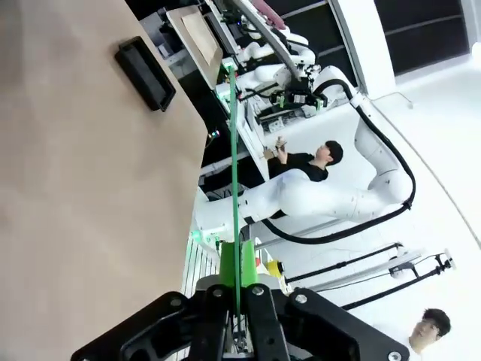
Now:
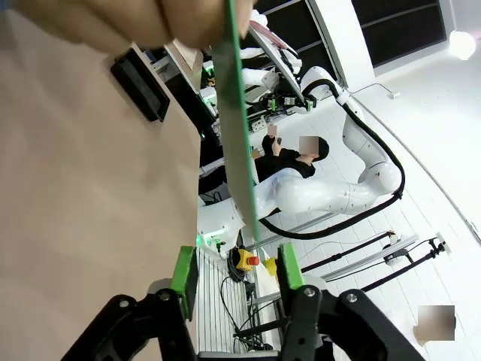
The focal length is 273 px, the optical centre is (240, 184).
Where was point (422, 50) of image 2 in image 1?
[444, 61]
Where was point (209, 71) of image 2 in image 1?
[227, 67]
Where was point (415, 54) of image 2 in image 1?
[437, 65]
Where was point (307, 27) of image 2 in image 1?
[331, 31]
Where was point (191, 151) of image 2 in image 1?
[194, 143]
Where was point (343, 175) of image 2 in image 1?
[355, 181]
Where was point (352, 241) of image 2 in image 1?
[360, 249]
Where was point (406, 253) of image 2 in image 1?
[412, 266]
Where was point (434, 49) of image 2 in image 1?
[457, 61]
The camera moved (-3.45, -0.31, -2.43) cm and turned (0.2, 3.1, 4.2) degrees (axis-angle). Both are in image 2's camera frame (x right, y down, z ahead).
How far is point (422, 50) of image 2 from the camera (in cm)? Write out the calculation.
Match in image 1: (444, 61)
Lens distortion: too large to triangulate
Depth by eye ≈ 407.9 cm
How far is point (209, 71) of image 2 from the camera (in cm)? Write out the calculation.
Match in image 1: (227, 67)
Lens distortion: too large to triangulate
Depth by eye ≈ 239.0 cm
